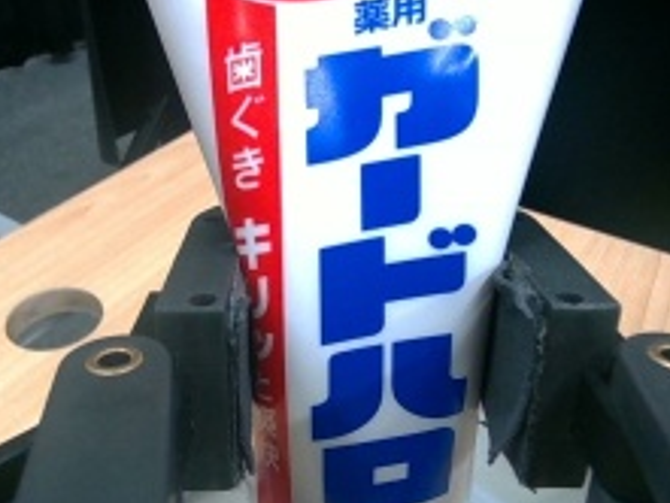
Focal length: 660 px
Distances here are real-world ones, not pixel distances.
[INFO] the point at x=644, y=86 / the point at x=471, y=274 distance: 516 millimetres
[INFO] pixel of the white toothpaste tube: x=383, y=204
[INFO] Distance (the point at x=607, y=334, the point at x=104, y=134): 1459 millimetres
